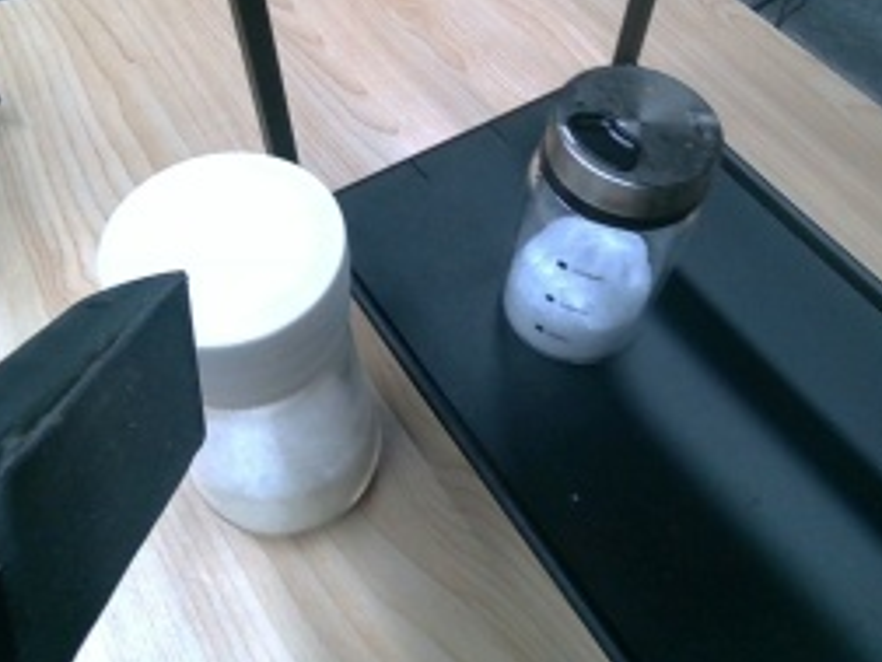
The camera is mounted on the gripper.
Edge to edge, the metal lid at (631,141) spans 5.0 centimetres.
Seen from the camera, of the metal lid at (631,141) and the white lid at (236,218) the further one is the metal lid.
